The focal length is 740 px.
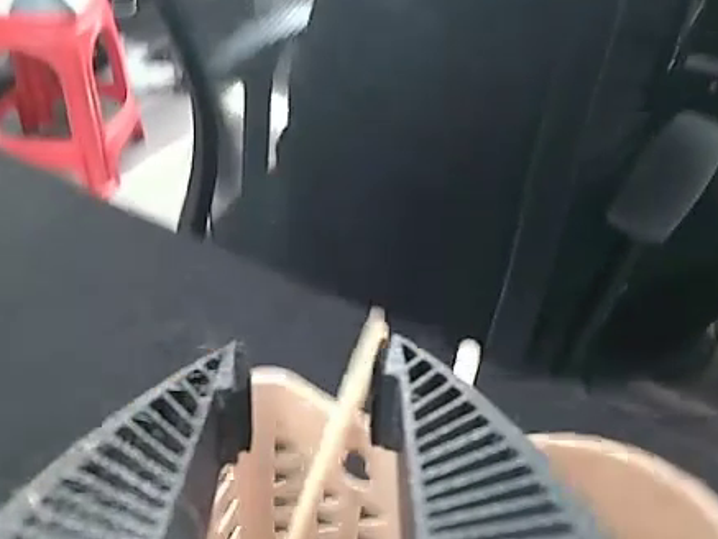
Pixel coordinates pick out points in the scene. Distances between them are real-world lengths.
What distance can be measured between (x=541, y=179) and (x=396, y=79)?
13.1 centimetres

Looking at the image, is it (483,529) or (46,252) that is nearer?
(483,529)

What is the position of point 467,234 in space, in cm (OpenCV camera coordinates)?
(9.1, -3.0, 63.7)

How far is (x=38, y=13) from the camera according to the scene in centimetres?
123.1

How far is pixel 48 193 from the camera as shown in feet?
1.758

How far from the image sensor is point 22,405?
40.2cm

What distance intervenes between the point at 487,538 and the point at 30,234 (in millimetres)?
484

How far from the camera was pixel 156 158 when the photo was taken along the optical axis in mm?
1497

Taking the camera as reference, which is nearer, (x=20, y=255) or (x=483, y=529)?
(x=483, y=529)

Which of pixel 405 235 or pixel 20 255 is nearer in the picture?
pixel 20 255

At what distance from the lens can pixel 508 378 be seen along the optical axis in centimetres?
43.9

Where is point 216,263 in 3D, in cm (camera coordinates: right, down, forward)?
(-9.5, -0.4, 48.9)

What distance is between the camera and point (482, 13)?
488mm

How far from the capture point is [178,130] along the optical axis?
5.168 feet

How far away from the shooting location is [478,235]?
2.077 feet

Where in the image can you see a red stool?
[41, 61]

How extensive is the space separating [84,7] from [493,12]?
993 millimetres

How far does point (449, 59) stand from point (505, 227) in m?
0.154
